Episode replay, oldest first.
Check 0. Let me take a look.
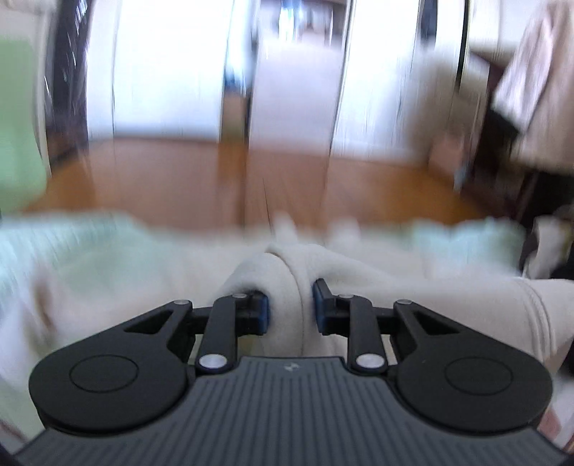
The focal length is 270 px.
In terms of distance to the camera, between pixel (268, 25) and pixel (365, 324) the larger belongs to pixel (268, 25).
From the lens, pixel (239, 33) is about 106.9 cm away.
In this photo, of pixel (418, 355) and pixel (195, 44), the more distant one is pixel (195, 44).
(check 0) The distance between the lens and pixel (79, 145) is 78.4 cm.
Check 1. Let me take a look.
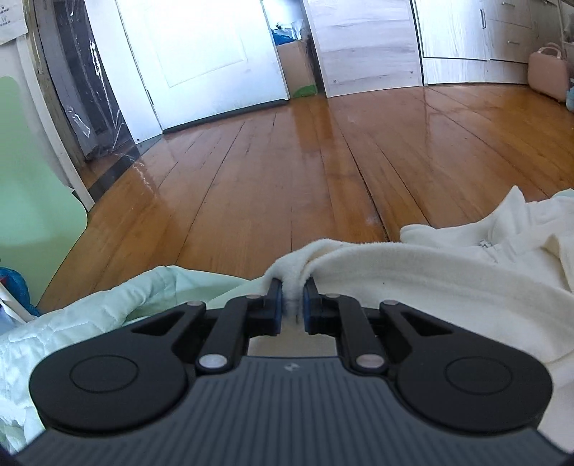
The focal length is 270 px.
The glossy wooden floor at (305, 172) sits 53.7 cm from the camera.
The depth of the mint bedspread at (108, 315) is 25.7 cm.
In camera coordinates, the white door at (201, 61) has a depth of 104.6 cm.
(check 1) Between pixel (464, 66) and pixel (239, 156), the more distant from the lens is pixel (464, 66).
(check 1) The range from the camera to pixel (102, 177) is 105.4 cm.
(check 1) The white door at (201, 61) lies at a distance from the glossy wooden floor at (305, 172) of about 98.5 cm.
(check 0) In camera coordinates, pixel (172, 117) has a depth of 124.0 cm.
